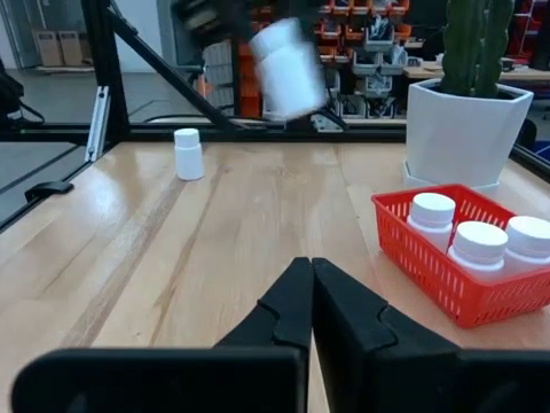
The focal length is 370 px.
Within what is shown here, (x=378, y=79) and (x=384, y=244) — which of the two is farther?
(x=378, y=79)

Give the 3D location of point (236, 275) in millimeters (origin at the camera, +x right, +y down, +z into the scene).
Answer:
(-37, 67, 357)

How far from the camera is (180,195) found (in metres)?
0.52

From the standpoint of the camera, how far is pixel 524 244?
0.944 ft

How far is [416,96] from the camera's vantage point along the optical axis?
47.0 cm

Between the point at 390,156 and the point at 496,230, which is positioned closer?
the point at 496,230

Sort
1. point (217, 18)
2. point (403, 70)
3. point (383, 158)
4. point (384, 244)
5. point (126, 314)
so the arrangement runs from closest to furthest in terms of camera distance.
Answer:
point (126, 314) < point (217, 18) < point (384, 244) < point (383, 158) < point (403, 70)

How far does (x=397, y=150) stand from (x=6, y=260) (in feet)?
2.02

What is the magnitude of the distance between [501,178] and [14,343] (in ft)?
2.07

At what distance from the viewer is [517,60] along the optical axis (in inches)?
86.71

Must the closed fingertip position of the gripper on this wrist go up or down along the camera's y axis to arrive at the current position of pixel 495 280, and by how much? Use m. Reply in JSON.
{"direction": "down", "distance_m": 0.035}

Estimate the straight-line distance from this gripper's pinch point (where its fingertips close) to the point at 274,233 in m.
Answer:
0.32

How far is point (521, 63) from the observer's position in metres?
2.19

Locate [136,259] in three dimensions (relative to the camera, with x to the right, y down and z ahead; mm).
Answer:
(-143, 55, 380)

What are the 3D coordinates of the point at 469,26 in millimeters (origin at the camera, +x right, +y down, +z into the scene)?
(217, -201, 413)

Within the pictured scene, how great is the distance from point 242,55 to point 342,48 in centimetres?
72.5

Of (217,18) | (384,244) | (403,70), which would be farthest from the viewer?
(403,70)

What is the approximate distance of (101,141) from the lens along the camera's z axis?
672mm

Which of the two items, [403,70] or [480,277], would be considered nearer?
[480,277]

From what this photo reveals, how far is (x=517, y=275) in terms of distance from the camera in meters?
0.27

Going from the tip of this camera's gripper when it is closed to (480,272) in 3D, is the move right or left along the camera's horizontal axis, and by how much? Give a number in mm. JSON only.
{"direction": "right", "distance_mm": 147}

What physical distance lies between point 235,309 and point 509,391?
296mm

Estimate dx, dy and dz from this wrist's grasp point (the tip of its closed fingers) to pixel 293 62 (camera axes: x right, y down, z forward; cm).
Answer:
(0.5, -13.3, 18.4)

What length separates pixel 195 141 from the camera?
547mm

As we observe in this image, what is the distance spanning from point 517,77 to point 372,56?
77.7 cm

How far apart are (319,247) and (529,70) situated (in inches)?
92.71

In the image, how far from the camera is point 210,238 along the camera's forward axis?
1.372 feet
